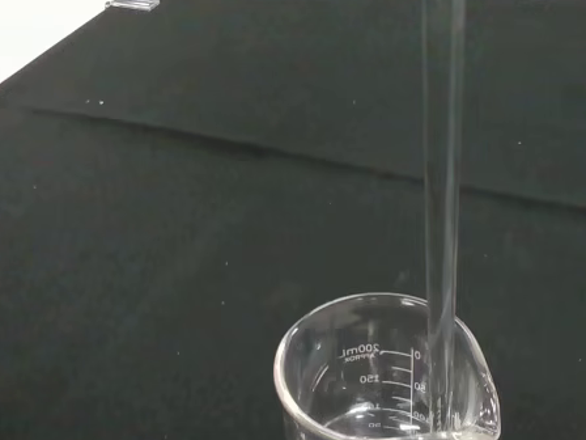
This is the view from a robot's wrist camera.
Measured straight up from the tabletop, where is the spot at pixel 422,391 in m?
0.050 metres
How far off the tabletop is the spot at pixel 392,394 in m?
0.045 metres
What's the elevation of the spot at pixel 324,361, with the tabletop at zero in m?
0.072 metres
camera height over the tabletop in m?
0.282 metres
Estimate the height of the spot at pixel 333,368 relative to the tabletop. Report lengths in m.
0.066 metres
